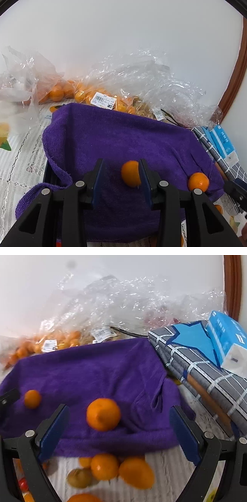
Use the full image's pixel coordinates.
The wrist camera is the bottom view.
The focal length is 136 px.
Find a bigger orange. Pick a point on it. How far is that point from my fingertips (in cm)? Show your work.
Where the fingertips would meet: at (120, 406), depth ≈ 12.9 cm
Bigger orange: at (103, 414), depth ≈ 14.9 cm
Ahead = object depth - fingertip depth = 14.9 - 12.9 = 2.0 cm
Right of the fingertips ≈ -2.0 cm
Down from the fingertips ≈ 1.6 cm
Straight-line distance = √(ahead² + right² + down²) = √(2.0² + (-2.0)² + 1.6²) = 3.2 cm
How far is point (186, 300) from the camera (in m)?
0.361
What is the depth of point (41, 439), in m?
0.061
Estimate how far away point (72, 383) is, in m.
0.244
